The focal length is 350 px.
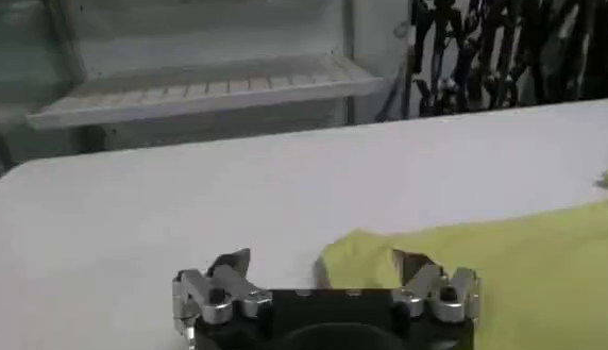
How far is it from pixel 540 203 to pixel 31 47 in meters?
1.15

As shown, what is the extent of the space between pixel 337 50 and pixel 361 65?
7.12 inches

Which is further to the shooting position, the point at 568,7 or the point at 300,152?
the point at 568,7

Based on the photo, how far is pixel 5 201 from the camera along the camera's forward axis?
362 millimetres

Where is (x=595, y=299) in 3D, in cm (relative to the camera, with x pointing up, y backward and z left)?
(-7.7, -21.9, -18.2)

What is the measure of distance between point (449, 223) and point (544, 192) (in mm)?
115

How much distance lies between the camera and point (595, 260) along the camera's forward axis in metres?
0.25

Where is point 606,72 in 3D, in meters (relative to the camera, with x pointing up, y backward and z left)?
(0.334, -1.147, -0.990)

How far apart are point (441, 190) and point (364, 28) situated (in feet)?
2.81

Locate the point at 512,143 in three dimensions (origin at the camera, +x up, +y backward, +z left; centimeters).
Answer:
(3.9, -43.1, -25.7)

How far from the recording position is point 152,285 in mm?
251

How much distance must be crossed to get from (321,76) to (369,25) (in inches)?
8.04

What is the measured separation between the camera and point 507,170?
37.2 centimetres

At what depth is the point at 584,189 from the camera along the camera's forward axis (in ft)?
1.10

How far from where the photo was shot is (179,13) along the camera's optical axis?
109.5 cm

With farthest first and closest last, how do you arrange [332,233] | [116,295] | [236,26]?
[236,26] → [332,233] → [116,295]

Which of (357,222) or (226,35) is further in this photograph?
(226,35)

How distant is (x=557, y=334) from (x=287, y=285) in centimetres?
16.2

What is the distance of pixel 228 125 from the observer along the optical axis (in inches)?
49.56

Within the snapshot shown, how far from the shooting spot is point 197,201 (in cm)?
34.6

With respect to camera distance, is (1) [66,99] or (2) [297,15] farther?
(2) [297,15]

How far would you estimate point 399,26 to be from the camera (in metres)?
0.84

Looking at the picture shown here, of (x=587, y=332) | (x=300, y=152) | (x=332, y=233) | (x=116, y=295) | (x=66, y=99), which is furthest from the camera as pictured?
(x=66, y=99)
